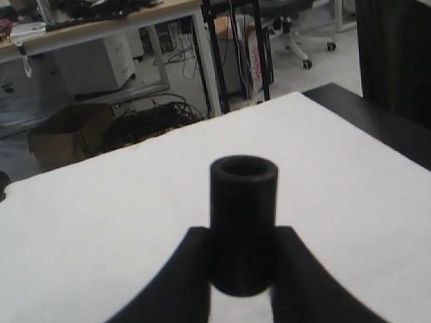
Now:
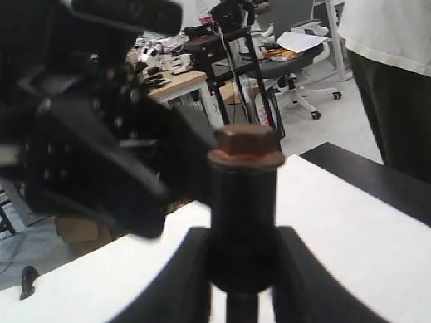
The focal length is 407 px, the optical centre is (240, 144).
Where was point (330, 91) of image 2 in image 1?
[324, 41]
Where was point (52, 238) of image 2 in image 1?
[24, 154]
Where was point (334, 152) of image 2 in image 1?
[338, 93]
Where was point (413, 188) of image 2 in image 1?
[419, 135]
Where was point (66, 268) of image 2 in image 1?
[39, 178]
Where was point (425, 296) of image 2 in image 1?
[427, 241]
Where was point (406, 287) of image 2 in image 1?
[407, 231]
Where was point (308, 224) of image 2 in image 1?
[306, 160]
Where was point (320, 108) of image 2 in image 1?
[312, 57]
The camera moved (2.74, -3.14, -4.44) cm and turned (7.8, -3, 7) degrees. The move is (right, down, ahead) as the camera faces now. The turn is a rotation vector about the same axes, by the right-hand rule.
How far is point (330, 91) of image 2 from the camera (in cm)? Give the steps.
In image 1: (324, 41)
Lens distortion: small
Without the rotation = (324, 41) rotated by (-7.8, 3, -7) degrees = (334, 87)
Disparity in x = 334 - 330 = 4 px, too small to triangulate
Depth by eye: about 318.4 cm
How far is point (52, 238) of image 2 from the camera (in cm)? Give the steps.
In image 1: (24, 154)
Lens distortion: small
Without the rotation = (24, 154) rotated by (-7.8, 3, -7) degrees = (53, 234)
Disparity in y = 234 - 238 = -4 px, too small to triangulate
Depth by eye: about 245.1 cm
